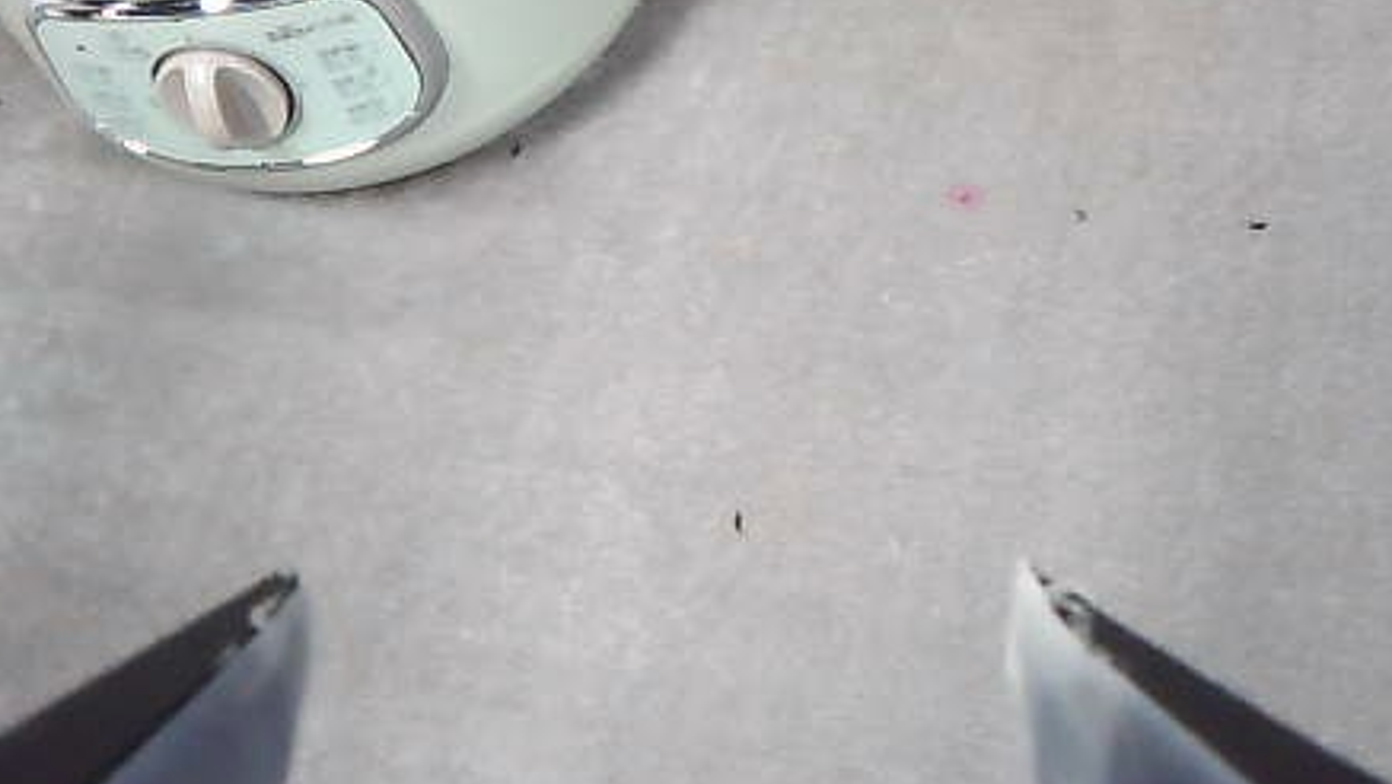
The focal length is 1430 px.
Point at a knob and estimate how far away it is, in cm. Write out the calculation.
Location: (224, 97)
Edge pixels: (160, 98), (291, 98)
Size in pixels = 291 - 160 = 131 px
Physical size ≈ 3.8 cm
Depth = focal length · physical size / size in pixels = 1430 · 3.8 / 131 = 41.5 cm
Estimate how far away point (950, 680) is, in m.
0.396
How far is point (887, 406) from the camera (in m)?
0.437
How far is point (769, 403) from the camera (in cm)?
44.5
